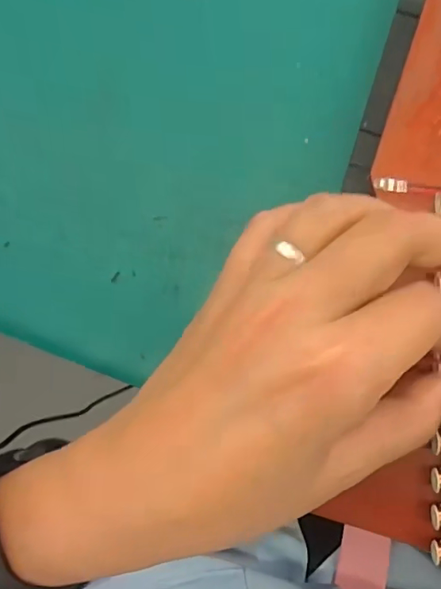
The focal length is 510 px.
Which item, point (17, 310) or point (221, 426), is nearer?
point (221, 426)

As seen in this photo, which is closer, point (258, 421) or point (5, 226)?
point (258, 421)

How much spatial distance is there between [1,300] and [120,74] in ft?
0.410

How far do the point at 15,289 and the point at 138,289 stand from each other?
2.49 inches

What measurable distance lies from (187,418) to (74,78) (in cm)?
19.4

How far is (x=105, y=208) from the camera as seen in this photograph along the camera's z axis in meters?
0.268

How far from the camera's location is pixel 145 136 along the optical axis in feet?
0.870

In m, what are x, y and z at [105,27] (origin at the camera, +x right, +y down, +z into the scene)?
(-0.052, -0.122, 0.265)

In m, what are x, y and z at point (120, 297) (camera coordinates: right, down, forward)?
(-0.049, 0.003, 0.265)

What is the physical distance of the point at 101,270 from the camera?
0.268m

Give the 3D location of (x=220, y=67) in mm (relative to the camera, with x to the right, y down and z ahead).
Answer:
(1, -106, 261)

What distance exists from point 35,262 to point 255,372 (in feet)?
0.565

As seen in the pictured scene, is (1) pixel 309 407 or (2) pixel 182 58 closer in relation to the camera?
(1) pixel 309 407

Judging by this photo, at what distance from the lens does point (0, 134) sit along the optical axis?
0.917 ft

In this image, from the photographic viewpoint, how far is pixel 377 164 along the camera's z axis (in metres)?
0.207

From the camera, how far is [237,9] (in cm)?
25.6

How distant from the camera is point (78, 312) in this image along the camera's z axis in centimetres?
26.9

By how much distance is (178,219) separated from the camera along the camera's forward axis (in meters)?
0.260

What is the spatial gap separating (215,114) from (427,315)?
15.9 centimetres

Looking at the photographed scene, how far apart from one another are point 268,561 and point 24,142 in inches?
10.63

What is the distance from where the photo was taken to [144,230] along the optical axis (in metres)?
0.263
